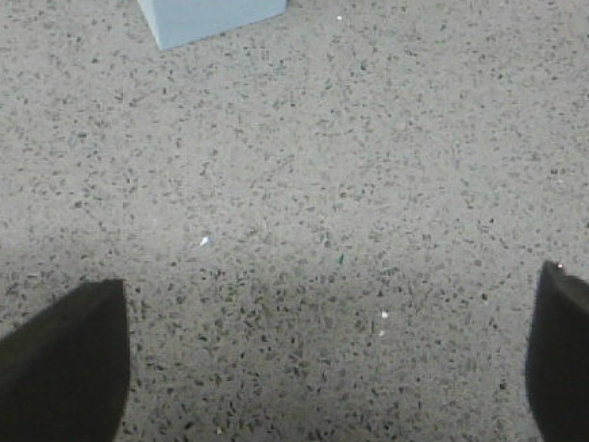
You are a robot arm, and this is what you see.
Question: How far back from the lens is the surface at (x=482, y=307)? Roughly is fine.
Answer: 26 centimetres.

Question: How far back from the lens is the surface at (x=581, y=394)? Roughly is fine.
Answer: 9 centimetres.

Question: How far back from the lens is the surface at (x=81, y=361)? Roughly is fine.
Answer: 10 centimetres.

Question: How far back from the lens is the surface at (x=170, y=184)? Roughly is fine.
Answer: 27 centimetres.

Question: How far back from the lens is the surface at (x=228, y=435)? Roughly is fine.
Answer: 24 centimetres.

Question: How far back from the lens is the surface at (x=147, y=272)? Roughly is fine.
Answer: 25 centimetres.

